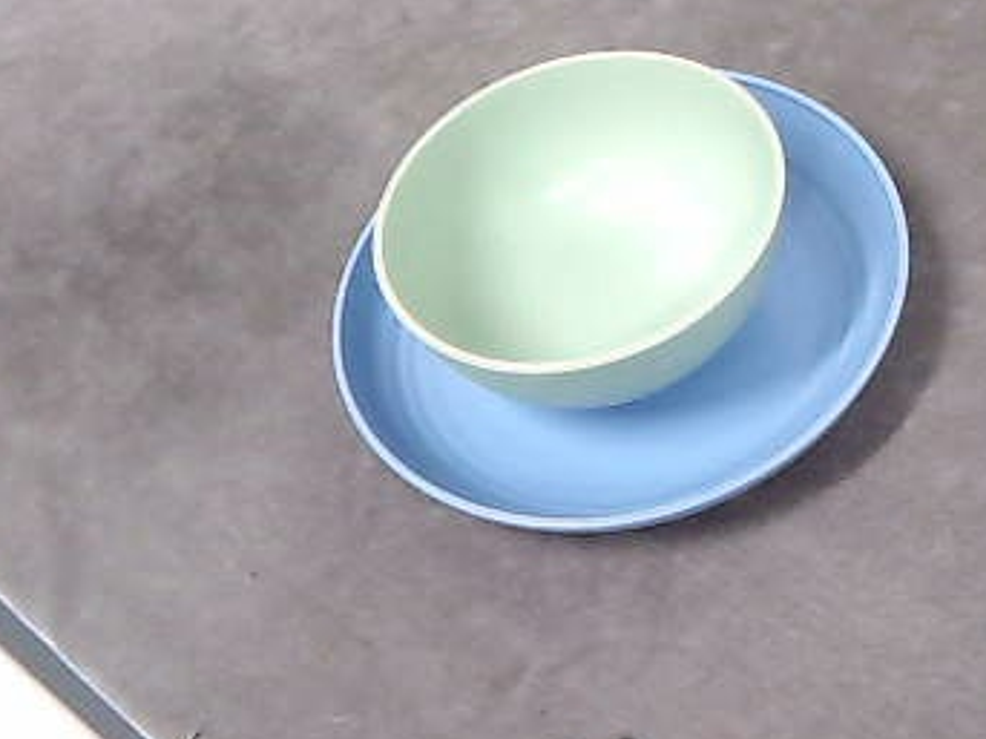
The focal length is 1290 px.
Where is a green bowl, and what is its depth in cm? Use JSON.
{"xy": [573, 242], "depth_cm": 46.4}
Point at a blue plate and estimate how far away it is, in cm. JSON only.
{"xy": [656, 458], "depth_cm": 41.8}
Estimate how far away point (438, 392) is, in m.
0.452
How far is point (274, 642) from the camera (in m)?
0.421
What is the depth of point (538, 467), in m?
0.427
